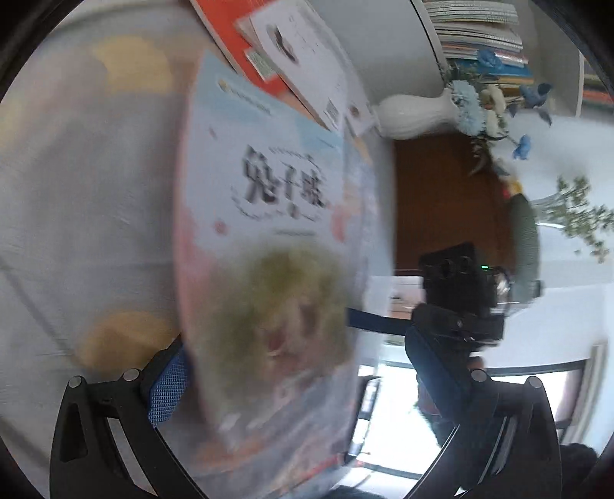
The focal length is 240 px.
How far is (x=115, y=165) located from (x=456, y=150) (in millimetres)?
605

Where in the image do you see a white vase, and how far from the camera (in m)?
(415, 115), 0.363 m

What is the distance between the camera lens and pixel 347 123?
0.270 m

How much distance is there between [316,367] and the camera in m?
0.203

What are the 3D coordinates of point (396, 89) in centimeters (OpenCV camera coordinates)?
(20.0, -36.2, 39.0)

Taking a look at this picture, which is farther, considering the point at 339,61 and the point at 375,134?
the point at 375,134

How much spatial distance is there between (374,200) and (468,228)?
22.6 cm

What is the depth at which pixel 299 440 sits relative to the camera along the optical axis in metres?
0.179

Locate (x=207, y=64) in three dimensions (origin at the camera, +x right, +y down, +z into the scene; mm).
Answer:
(-64, -125, 106)

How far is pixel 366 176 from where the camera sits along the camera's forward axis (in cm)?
31.3

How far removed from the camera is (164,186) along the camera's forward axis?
98mm

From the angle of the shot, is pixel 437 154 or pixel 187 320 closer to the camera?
pixel 187 320

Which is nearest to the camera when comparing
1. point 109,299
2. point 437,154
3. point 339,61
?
point 109,299

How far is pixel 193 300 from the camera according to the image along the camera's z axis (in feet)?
0.360

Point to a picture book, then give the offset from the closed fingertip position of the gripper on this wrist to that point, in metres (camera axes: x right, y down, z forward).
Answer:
[269, 215], offset (-0.024, -0.062, 0.025)

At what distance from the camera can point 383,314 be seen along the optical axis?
376 millimetres

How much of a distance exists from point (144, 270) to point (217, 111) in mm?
101

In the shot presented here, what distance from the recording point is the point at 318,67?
0.216 metres

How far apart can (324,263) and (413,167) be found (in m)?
0.422
